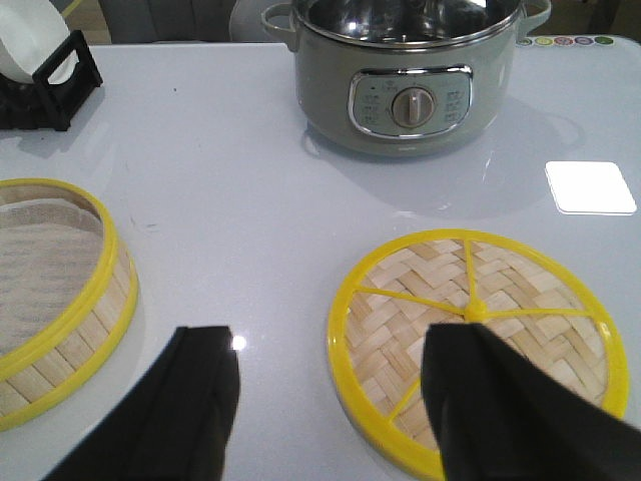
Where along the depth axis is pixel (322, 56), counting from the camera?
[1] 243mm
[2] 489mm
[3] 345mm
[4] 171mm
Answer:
[2]
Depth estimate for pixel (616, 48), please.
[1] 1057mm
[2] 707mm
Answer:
[2]
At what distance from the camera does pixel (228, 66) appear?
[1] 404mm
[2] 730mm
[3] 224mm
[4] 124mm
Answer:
[2]
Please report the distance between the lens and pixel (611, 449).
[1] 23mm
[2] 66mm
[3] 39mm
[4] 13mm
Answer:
[2]
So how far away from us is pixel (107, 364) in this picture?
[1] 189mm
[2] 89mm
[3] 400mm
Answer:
[3]
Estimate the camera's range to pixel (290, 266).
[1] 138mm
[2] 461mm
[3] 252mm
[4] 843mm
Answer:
[2]
